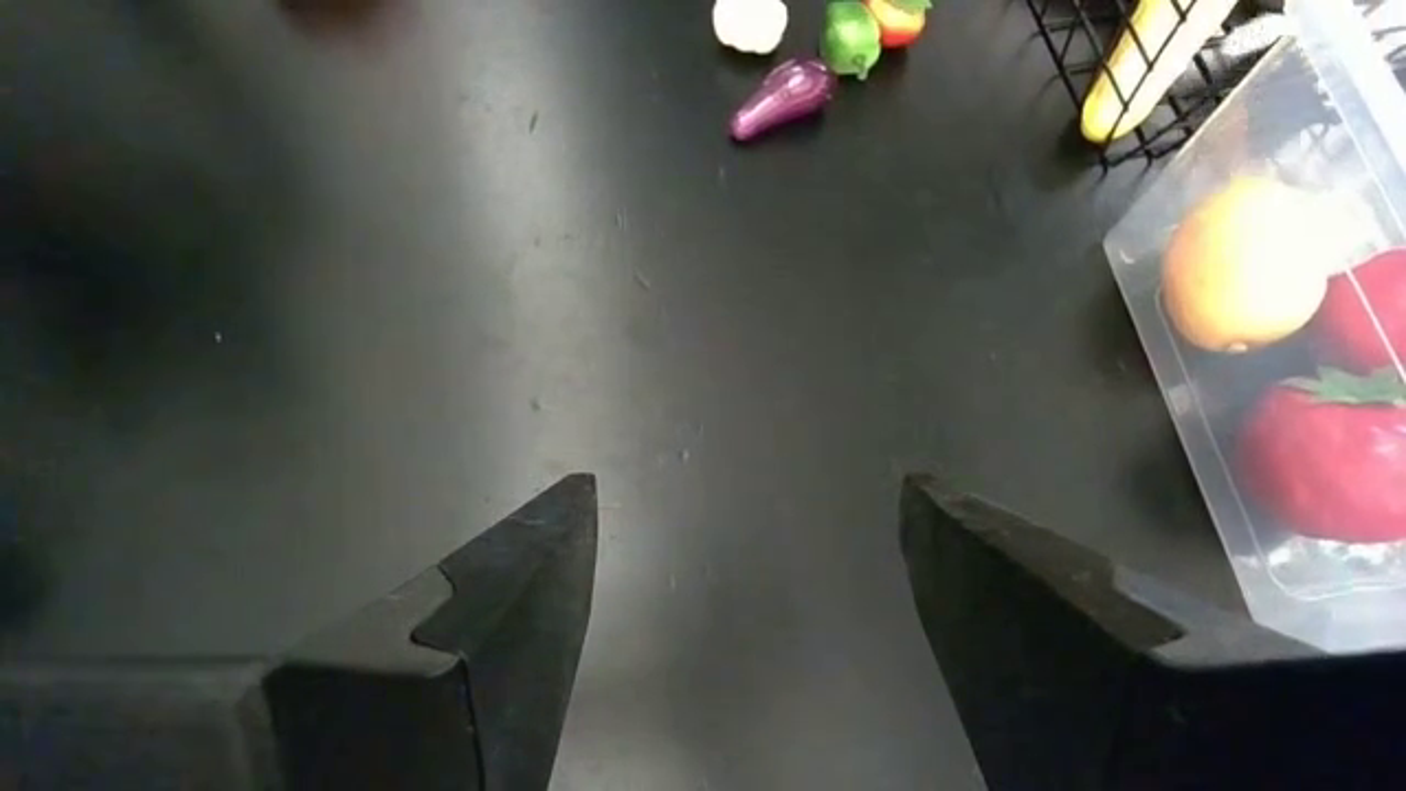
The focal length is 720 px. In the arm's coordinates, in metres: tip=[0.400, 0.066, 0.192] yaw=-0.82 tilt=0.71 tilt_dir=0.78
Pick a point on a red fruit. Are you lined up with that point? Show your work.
Red fruit: at (1325, 429)
Going straight down, the gripper lands at: (736, 598)
Offset right in the picture ≈ 0.201 m
Offset up in the picture ≈ 0.052 m
Picture right, in the arm's axes = (cos(yaw), sin(yaw)) = (cos(-0.82), sin(-0.82)) = (0.682, -0.731)
Picture up, in the arm's axes = (-sin(yaw), cos(yaw)) = (0.731, 0.682)
Move = offset right · picture right + offset up · picture up = 0.201 · (0.682, -0.731) + 0.052 · (0.731, 0.682) = (0.175, -0.111) m
Target = tip + move = (0.400, 0.066) + (0.175, -0.111) = (0.575, -0.045) m
Distance to move = √(0.175² + (-0.111)²) = 0.207 m
Lined up (within 0.02 m)? 0.207 ≥ 0.02, so no
